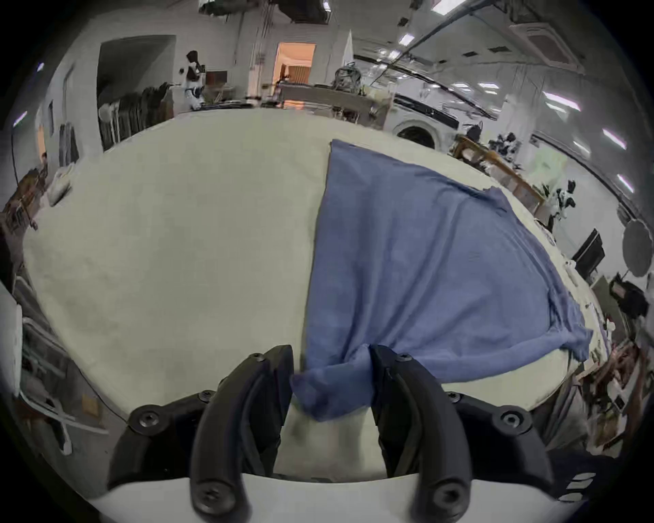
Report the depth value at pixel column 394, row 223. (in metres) Depth: 0.230 metres.
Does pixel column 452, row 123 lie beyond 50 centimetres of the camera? yes
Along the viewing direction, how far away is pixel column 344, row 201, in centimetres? It's about 24.0 centimetres away.
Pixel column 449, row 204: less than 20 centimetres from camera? no
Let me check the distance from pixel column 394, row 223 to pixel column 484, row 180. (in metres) Roughly 0.950 metres in a straight line.
